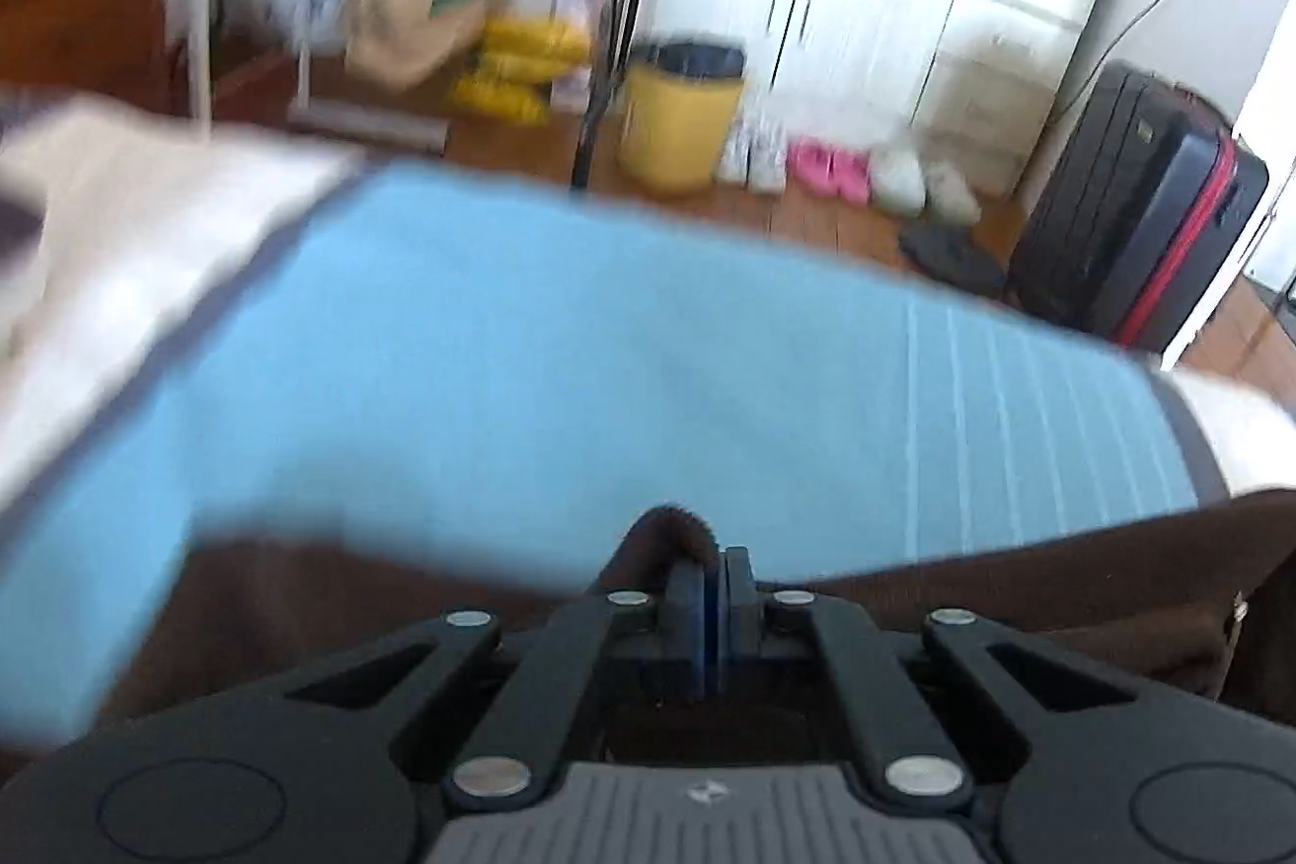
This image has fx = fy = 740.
Operator: distance from camera to the dark suitcase?
Robot: 898 millimeters
Operator: Would a 290 millimeters slot accommodate the yellow bin widthwise?
Robot: yes
Operator: depth from camera for the yellow bin
Robot: 1209 millimeters
Operator: Taking depth into account, what's the distance between the yellow bin at (684, 90) and the dark suitcase at (1150, 197)?
Robot: 784 millimeters
